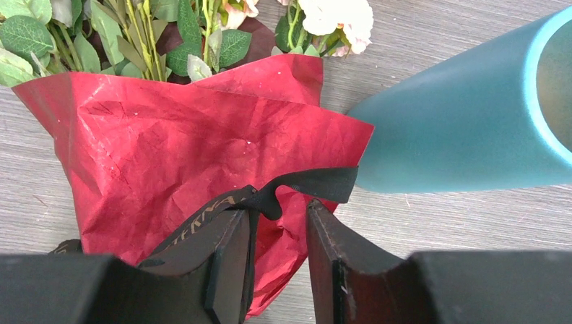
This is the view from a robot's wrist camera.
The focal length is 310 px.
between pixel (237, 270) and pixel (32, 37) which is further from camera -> Pixel (32, 37) is more distant.
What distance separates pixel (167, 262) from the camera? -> It's 7.3 centimetres away.
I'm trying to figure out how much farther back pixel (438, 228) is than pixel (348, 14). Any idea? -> Roughly 6.5 centimetres farther from the camera.
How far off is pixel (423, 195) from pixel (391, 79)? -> Approximately 13.0 centimetres.
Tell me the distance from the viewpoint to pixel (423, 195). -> Somewhere near 33.8 centimetres.
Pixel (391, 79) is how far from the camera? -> It's 33.8 centimetres away.
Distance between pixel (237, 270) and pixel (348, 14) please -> Close to 24.8 centimetres.
